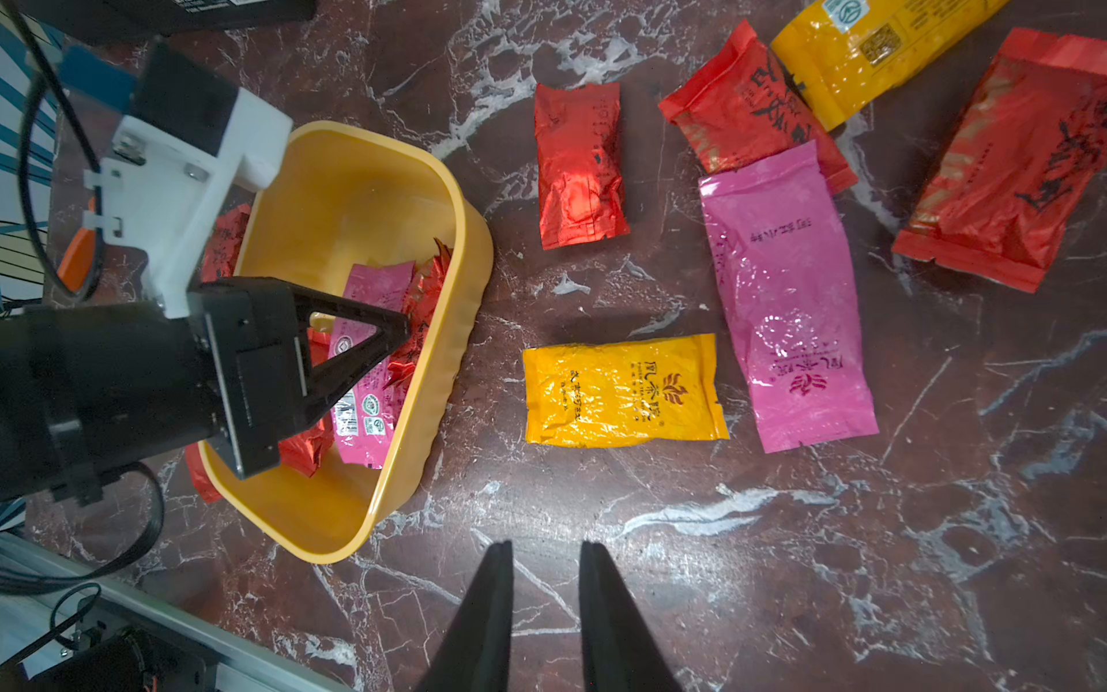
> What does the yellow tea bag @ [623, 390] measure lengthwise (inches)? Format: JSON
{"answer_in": 4.2}
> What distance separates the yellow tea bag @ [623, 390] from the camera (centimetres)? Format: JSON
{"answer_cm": 21.4}
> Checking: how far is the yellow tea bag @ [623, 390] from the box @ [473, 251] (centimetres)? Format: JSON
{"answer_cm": 11.5}
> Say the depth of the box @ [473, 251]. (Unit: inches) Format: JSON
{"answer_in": 9.1}
